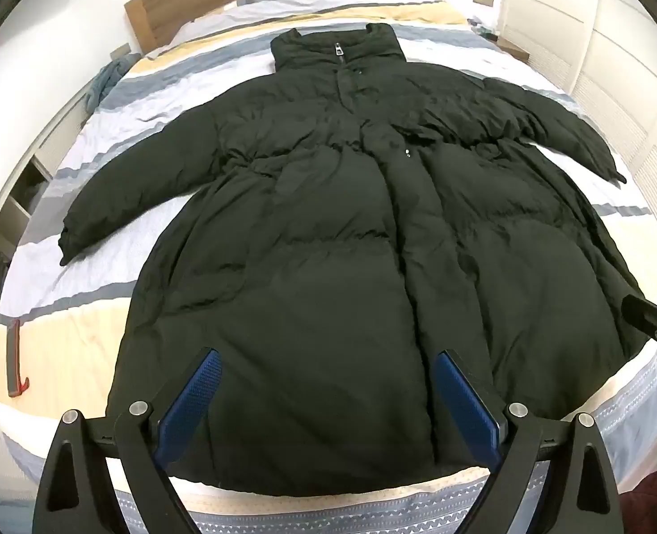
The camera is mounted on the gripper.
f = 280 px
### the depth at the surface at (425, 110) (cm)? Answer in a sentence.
Its depth is about 31.9 cm.

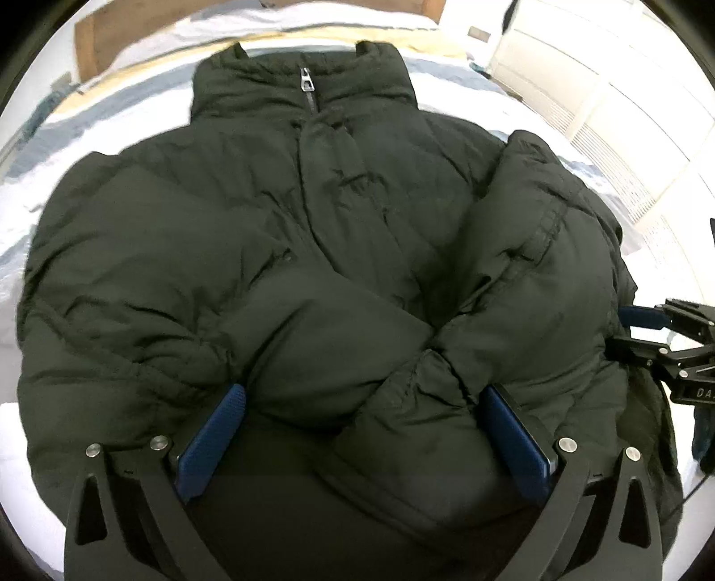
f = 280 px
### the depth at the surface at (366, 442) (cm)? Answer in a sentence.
Its depth is about 9.0 cm.

